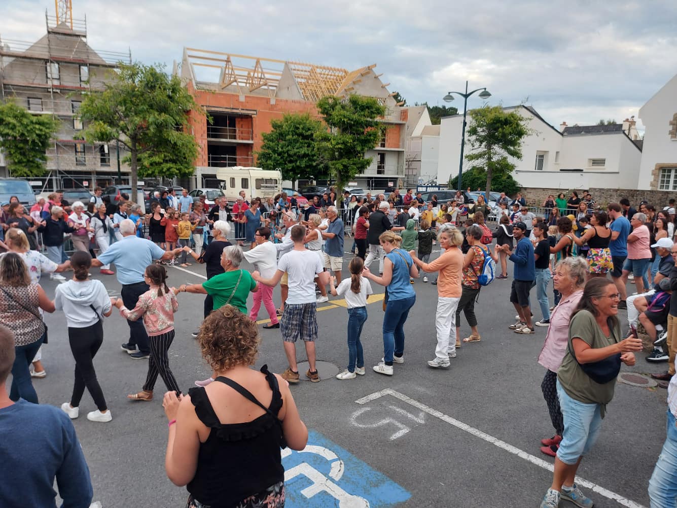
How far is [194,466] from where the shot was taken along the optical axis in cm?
207

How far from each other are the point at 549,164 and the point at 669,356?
121 ft

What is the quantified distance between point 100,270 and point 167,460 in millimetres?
11089

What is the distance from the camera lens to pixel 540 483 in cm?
387

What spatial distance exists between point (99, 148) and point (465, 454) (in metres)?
42.4

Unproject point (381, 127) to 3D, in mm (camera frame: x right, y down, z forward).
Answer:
(2339, -6963, 24438)

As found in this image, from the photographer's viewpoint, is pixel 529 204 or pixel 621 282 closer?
pixel 621 282

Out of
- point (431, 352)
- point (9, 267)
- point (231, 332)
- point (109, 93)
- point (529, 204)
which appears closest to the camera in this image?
point (231, 332)

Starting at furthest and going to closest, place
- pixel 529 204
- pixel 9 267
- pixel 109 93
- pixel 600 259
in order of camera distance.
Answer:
pixel 529 204 > pixel 109 93 > pixel 600 259 > pixel 9 267

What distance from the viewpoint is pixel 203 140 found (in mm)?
38281

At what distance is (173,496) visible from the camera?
3639mm

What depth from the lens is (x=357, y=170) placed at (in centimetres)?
2461

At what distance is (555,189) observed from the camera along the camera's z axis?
3244 cm

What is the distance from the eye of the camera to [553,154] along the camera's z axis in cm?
3838

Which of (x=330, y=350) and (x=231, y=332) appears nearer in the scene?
(x=231, y=332)

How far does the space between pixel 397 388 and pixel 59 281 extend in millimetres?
8860

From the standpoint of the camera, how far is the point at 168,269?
1223 cm

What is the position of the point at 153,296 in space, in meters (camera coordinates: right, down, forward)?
(-2.00, 0.46, 4.81)

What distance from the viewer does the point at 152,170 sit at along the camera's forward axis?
2908 centimetres

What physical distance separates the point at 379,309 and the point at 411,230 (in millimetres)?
2412

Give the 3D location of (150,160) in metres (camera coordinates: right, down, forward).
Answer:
(-11.61, -5.76, 27.47)

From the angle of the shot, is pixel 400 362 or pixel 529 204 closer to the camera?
pixel 400 362

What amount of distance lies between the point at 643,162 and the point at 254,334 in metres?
33.0
